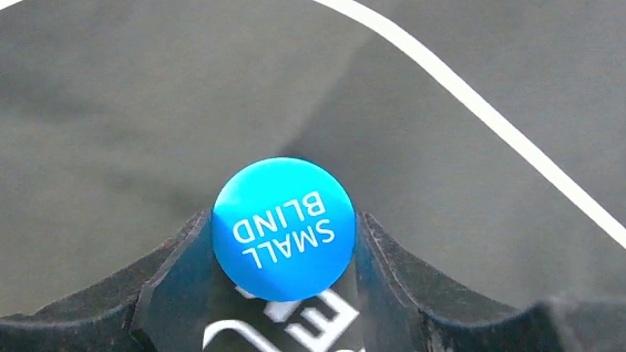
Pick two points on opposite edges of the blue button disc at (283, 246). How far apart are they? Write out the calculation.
Physical size ≈ 4.8 cm
Edge pixels: (283, 157), (283, 300)
Apparent size = 300 - 157 = 143 px
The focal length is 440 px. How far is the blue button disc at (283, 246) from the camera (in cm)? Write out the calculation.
Distance = focal length · physical size / apparent size = 440 · 4.8 / 143 = 14.8 cm
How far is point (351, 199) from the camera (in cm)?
16.8
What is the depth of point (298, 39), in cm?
16.7
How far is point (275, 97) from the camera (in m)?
0.166
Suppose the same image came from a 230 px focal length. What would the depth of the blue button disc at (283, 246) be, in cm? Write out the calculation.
Distance = focal length · physical size / apparent size = 230 · 4.8 / 143 = 7.7 cm
